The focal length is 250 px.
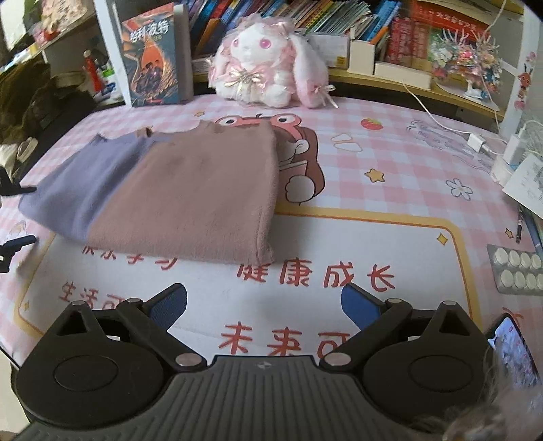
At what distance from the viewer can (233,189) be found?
0.801ft

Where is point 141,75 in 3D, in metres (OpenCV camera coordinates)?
(-0.273, -0.339, 0.451)

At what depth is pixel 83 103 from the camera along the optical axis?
55.3cm

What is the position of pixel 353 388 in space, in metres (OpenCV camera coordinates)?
(0.020, 0.036, 0.045)

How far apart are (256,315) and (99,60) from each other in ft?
3.132

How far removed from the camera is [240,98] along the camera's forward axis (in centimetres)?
40.9

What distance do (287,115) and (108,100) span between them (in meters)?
0.604

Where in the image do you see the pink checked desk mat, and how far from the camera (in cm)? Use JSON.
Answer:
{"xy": [390, 163], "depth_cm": 29.1}

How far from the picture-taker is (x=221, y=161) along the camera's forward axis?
0.279 meters

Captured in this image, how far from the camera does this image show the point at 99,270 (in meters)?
0.220

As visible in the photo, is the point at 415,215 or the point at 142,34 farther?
the point at 142,34

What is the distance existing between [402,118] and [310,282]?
14.13 inches

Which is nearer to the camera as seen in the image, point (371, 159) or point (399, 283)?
point (399, 283)

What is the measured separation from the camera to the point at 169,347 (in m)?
0.061

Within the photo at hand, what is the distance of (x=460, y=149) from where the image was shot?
1.017 ft

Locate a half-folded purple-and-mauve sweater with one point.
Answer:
[163,189]

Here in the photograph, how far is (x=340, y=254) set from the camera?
0.214 m

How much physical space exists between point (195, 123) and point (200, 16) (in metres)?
0.300

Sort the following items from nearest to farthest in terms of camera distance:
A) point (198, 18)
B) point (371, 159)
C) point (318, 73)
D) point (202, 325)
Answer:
point (202, 325), point (371, 159), point (318, 73), point (198, 18)
